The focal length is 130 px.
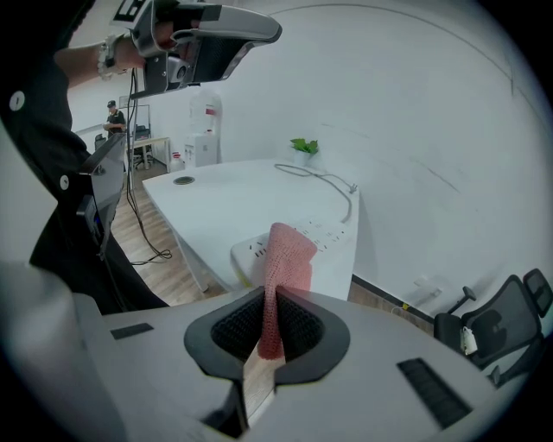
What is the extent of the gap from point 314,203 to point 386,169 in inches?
26.30

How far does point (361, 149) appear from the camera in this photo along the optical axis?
67.0cm

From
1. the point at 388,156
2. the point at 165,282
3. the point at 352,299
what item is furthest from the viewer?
the point at 352,299

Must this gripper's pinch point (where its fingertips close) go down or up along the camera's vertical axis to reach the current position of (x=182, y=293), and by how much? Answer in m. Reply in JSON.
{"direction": "down", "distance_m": 0.430}

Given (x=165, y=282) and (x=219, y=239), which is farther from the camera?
(x=165, y=282)

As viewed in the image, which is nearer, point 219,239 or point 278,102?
point 219,239

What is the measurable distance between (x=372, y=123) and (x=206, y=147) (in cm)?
149.3

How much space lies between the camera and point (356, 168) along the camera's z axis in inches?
29.06

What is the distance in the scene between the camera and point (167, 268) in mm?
820

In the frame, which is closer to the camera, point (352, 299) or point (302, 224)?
point (302, 224)

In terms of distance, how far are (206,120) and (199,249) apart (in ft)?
5.194

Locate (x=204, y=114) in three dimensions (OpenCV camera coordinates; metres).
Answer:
(-0.747, -1.134, 1.034)

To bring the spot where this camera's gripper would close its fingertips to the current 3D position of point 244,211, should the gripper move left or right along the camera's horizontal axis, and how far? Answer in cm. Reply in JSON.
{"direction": "left", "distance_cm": 6.1}

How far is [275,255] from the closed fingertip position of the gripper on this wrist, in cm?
2.7

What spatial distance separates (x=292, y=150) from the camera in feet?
3.007

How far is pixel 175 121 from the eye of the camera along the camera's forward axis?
5.440ft

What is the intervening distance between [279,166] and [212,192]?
497 millimetres

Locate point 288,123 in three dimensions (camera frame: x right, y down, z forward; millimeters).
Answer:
(91, -744, 835)

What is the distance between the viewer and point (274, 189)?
417 millimetres

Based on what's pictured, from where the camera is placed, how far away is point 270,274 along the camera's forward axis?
108 millimetres

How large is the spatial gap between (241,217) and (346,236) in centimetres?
20.3

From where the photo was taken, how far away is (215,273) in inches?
6.02

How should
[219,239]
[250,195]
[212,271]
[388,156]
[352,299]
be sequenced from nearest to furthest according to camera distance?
[212,271] → [219,239] → [250,195] → [388,156] → [352,299]

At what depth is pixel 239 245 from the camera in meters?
0.160

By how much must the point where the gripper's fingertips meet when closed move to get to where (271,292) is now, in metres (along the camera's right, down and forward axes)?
(0.004, 0.005, -0.005)

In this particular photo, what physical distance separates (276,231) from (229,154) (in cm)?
145.5

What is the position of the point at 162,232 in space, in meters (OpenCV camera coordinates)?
(-1.146, 0.099, 1.074)
